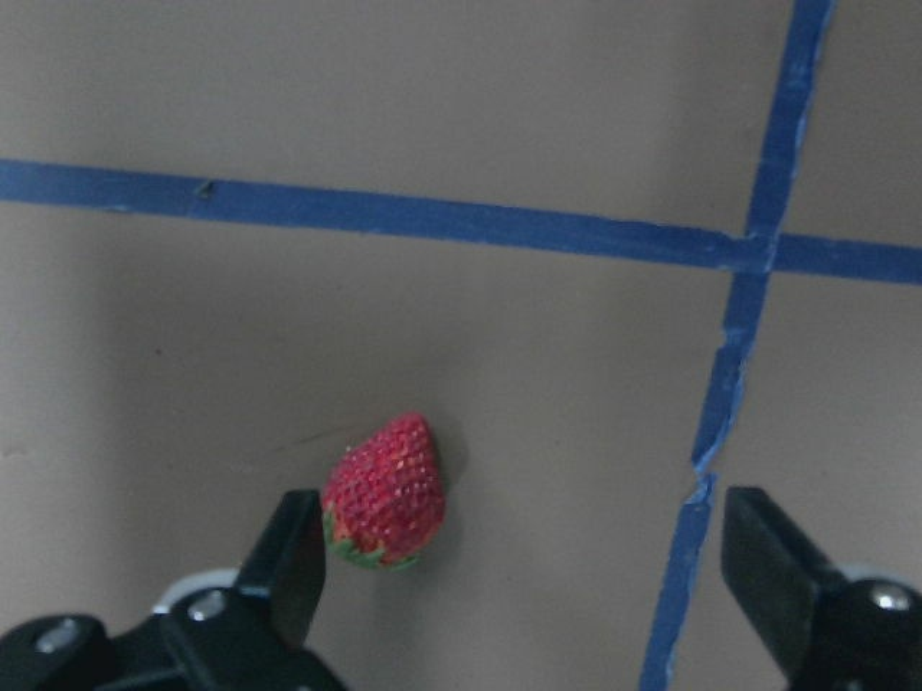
the strawberry at (382,500) sideways distance from gripper ... 1.3 inches left
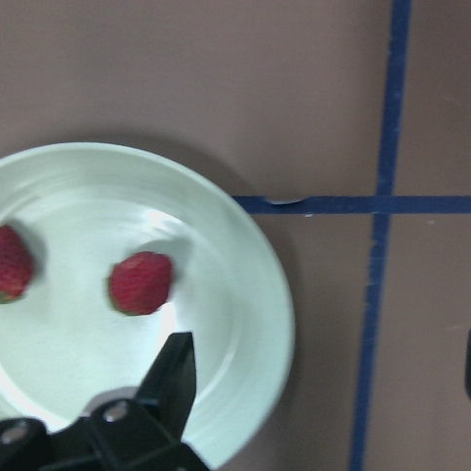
the strawberry at (4,262) sideways distance from gripper ... 6.1 inches left
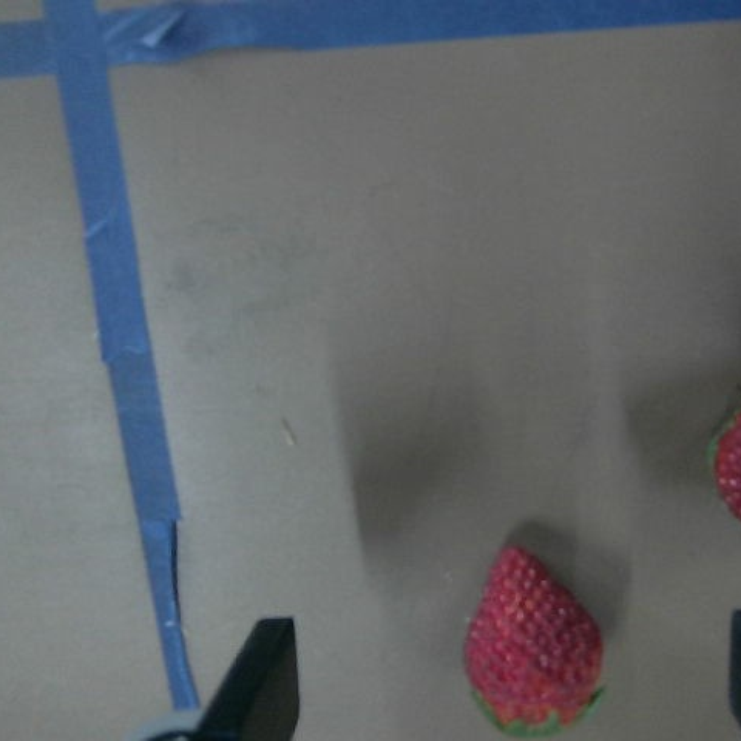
the strawberry at (533,641) sideways distance from gripper ... 0.2 inches right
